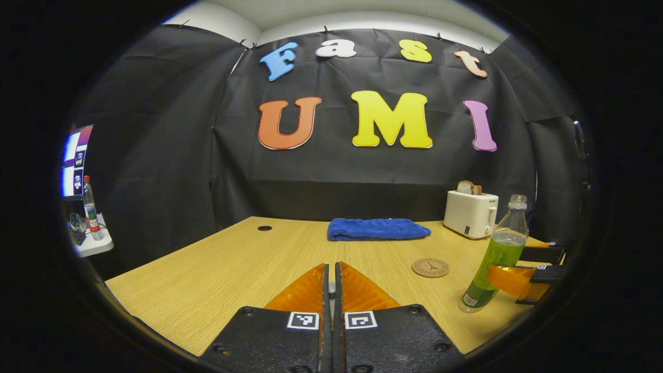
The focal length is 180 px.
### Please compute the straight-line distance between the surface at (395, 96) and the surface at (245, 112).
~73 cm

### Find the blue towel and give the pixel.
(377, 229)

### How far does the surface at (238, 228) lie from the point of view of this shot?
~58 cm

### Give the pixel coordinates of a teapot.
The camera can't see the teapot from here.

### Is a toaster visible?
yep

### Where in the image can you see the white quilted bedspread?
I can't spot any white quilted bedspread.

